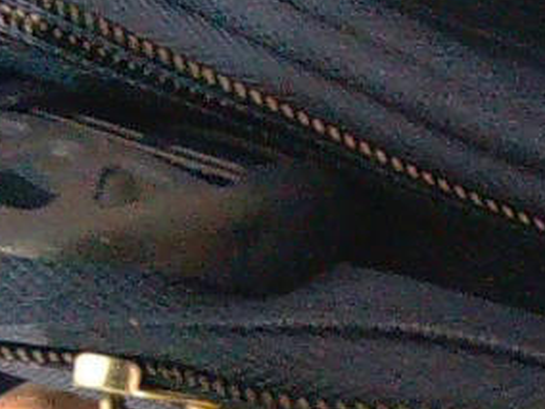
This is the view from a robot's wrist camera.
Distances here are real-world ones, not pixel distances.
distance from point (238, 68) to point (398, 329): 29 millimeters.
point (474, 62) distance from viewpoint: 72 millimeters.
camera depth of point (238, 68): 74 millimeters.
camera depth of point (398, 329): 66 millimeters.
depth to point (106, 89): 80 millimeters.
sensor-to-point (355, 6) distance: 73 millimeters.
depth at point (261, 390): 66 millimeters.
